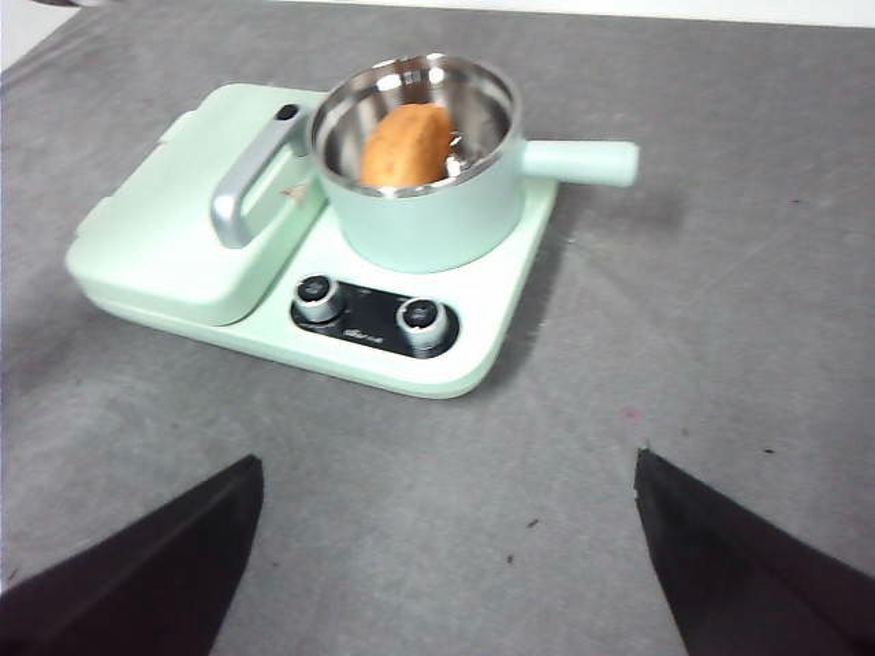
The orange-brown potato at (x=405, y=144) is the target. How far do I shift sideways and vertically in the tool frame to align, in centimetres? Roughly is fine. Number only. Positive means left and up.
3, 3
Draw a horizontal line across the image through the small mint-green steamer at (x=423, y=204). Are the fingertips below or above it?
Below
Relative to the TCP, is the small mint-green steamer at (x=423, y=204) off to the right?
No
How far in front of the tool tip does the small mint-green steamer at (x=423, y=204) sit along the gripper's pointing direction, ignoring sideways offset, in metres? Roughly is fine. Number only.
0.31
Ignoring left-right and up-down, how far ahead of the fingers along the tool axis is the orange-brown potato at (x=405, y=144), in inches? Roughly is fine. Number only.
14
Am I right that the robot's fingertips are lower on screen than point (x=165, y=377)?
Yes
